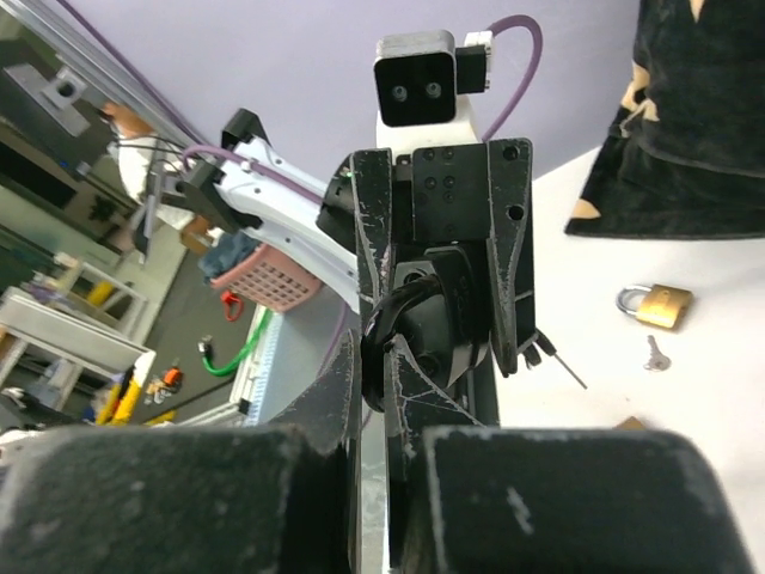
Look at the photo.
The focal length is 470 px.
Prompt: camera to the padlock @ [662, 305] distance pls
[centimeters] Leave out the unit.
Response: 50

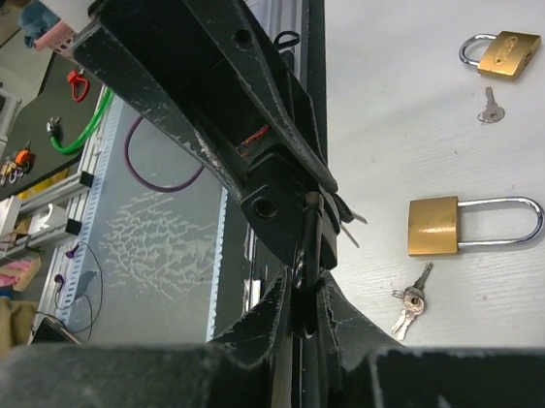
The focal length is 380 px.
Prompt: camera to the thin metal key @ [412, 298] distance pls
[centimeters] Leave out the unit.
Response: 35

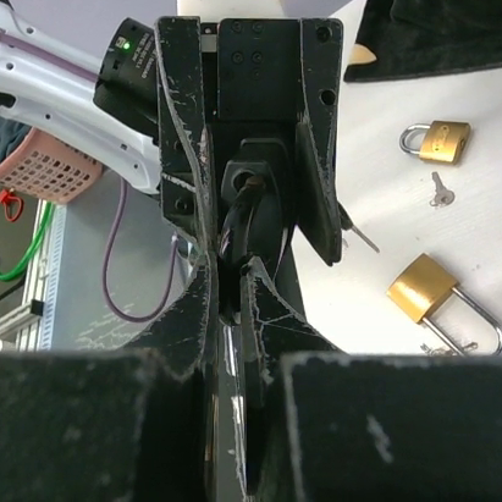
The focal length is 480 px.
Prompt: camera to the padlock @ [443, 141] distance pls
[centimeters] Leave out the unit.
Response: 51

